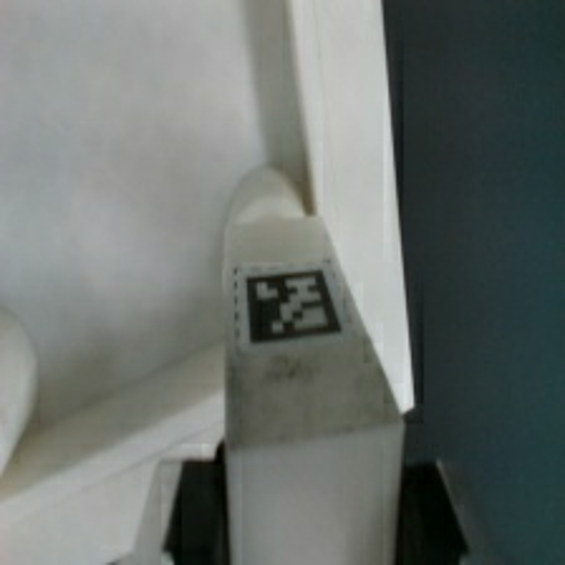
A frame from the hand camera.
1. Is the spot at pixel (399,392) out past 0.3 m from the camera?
nope
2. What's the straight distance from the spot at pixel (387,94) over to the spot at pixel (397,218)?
roughly 0.024 m
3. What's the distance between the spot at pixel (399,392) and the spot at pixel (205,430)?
roughly 0.075 m
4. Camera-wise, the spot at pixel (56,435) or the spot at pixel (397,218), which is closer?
the spot at pixel (397,218)
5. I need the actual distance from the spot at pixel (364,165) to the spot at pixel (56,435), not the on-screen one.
roughly 0.135 m
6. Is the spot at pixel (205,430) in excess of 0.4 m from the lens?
nope
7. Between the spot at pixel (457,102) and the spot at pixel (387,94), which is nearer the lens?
the spot at pixel (387,94)
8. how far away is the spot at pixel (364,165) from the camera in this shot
roughly 0.134 m
